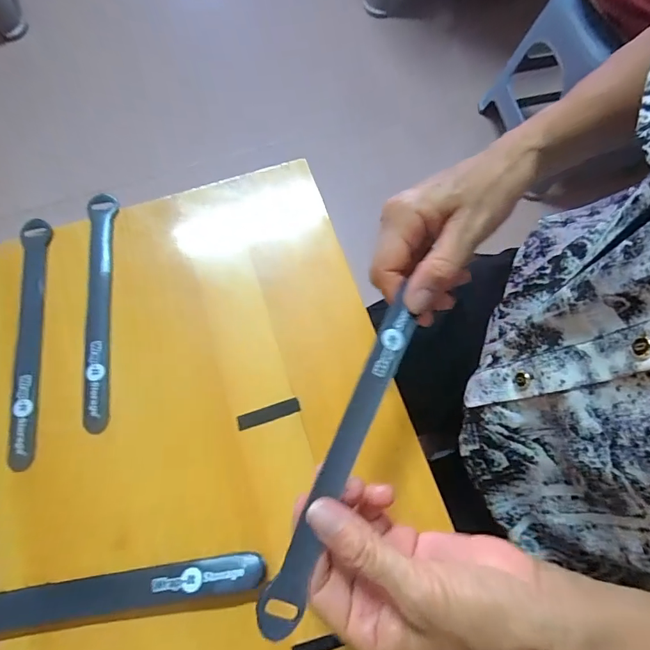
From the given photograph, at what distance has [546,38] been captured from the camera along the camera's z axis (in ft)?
2.859

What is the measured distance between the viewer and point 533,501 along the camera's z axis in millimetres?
310

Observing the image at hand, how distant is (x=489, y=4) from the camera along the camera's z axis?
1.188 m

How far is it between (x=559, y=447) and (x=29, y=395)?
0.375 metres

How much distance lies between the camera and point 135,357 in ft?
1.074

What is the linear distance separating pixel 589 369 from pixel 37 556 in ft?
1.201

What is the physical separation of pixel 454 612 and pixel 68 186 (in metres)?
1.826

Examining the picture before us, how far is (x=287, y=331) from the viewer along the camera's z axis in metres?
0.376

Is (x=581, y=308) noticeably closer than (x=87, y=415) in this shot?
Yes

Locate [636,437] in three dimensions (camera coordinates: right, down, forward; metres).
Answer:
(0.159, 0.057, 0.218)

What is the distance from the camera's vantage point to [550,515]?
11.74 inches

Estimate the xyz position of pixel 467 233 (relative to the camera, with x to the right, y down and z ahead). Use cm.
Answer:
(8.4, -5.5, 24.9)

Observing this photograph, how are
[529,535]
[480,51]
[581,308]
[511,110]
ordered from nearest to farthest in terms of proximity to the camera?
[581,308], [529,535], [511,110], [480,51]

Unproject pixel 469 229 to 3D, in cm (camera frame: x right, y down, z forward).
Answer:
(8.6, -5.7, 24.8)

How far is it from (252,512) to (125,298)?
192mm

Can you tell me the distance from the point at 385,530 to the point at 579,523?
0.439ft

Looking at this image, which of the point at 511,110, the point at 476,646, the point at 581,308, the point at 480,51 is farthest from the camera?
the point at 480,51

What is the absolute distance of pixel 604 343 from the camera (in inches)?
9.29

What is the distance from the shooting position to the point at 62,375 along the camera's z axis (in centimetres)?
31.7

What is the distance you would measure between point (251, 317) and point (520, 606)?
10.53 inches

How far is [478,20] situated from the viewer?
1233mm

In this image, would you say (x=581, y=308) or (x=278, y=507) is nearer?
(x=581, y=308)

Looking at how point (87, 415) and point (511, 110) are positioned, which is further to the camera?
point (511, 110)
